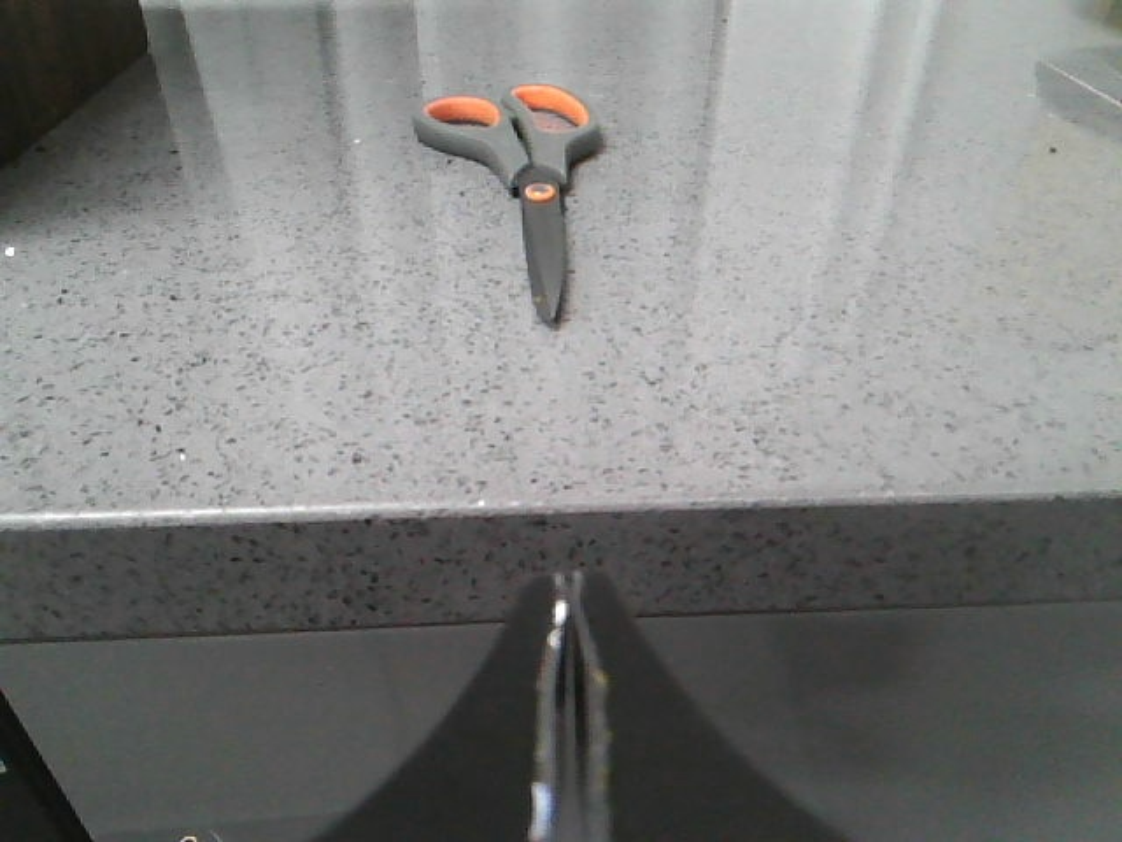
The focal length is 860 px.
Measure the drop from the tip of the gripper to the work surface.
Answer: roughly 41 millimetres
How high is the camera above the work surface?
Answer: roughly 137 millimetres
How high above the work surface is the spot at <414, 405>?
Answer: roughly 0 millimetres
